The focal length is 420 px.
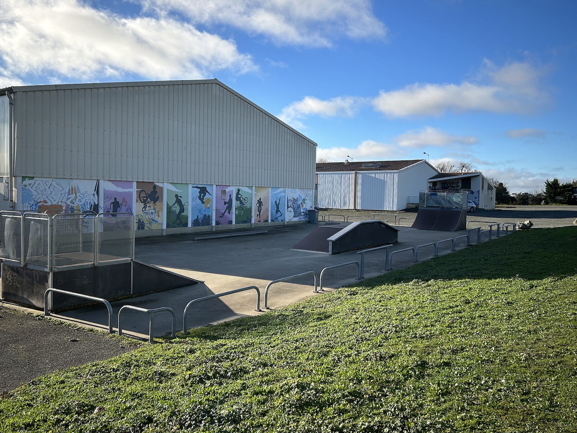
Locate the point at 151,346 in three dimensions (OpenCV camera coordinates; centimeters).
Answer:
(-226, 215, 696)

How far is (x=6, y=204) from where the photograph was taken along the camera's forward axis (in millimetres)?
18776

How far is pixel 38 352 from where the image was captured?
6.73 m

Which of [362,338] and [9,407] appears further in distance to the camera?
[362,338]

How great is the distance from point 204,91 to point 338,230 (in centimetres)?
1421

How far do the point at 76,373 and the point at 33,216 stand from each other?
5731 mm

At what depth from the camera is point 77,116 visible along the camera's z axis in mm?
20679

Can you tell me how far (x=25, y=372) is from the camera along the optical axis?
5953mm

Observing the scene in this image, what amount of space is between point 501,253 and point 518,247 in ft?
5.81

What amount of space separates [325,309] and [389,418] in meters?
4.73

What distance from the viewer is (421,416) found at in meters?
4.30

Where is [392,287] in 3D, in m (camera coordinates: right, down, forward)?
(2.67, 1.83, 10.84)

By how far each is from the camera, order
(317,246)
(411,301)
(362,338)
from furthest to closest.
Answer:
(317,246) → (411,301) → (362,338)

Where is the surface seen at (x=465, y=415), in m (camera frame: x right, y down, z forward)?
(1.77, 1.99, 4.27)

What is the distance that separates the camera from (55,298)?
30.4ft

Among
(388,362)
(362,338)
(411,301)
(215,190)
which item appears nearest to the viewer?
(388,362)

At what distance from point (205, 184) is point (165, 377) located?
2299cm

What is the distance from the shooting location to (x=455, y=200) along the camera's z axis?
41995 mm

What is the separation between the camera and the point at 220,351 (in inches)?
254

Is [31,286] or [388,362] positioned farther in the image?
[31,286]

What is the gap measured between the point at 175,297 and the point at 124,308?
255 centimetres

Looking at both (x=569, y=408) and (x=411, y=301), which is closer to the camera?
(x=569, y=408)

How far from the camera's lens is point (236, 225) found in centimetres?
2998
